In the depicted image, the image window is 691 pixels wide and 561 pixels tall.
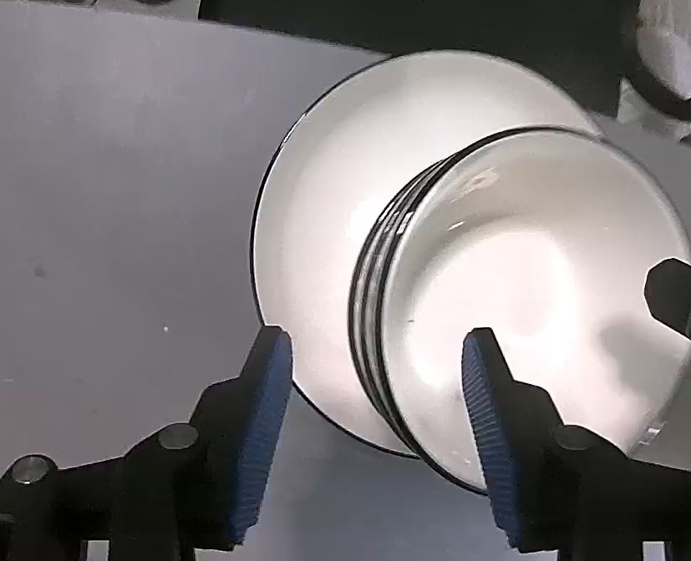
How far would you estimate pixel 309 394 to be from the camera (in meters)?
0.193

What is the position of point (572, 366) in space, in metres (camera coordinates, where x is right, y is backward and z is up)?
(0.071, -0.152, -0.029)

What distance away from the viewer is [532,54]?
486 millimetres

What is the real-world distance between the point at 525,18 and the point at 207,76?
1.334 ft

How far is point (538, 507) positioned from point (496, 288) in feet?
0.376

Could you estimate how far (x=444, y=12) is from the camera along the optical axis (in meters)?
0.472

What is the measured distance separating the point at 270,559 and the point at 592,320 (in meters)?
0.204

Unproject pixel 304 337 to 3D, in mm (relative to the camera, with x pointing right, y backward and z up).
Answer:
(-16, -196, -22)

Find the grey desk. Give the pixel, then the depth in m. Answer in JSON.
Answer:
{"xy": [43, 229], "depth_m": 0.223}

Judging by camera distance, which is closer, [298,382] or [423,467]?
[298,382]

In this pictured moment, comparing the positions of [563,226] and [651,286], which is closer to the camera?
[651,286]

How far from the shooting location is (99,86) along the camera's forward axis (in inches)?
8.75

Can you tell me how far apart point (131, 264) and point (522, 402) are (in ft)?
0.643

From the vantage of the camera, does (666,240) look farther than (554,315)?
No

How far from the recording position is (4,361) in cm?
22.2

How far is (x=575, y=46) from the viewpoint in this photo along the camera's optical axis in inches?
19.25

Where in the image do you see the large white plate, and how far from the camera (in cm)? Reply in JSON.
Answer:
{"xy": [327, 213], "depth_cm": 20.3}

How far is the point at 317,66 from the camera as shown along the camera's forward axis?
0.775ft

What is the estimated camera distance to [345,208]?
0.206 meters
